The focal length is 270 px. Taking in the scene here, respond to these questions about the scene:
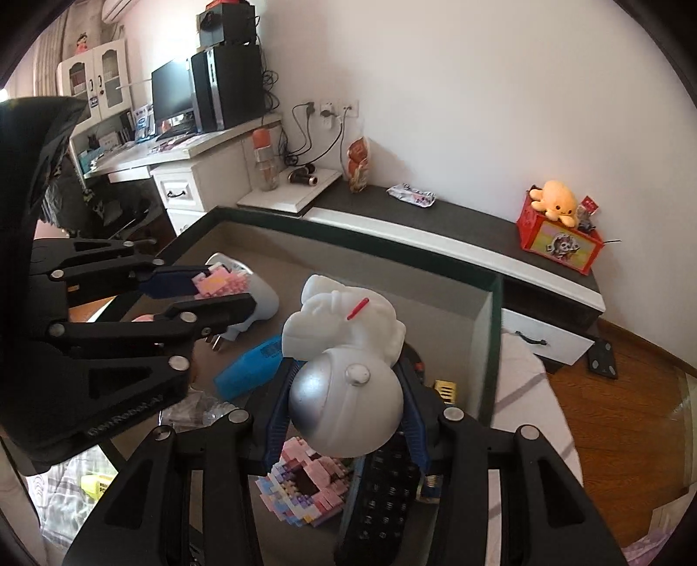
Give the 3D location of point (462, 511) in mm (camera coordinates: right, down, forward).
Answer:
(26, 47, 41)

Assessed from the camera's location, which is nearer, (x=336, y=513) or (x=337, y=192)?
(x=336, y=513)

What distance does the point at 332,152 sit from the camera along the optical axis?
1.074 m

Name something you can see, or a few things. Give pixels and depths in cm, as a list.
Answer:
- black remote [384,492]: 11.1 cm

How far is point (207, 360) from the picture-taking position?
0.192m

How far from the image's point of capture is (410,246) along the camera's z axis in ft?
0.661

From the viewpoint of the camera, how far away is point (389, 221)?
0.900 metres

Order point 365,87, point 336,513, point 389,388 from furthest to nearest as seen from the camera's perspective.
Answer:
point 365,87 > point 336,513 > point 389,388

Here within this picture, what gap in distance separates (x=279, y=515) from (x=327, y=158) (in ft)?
4.095

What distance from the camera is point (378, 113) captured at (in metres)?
0.886

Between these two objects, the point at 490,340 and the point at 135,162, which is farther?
the point at 135,162

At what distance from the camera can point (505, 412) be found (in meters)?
0.158

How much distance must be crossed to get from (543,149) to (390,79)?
644 millimetres

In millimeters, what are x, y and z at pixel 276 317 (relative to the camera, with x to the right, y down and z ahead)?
(-57, 16, 223)

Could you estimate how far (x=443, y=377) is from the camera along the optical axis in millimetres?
184

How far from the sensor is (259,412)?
0.080 meters

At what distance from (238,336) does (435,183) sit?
105.8 cm

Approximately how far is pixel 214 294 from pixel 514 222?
1.184 m
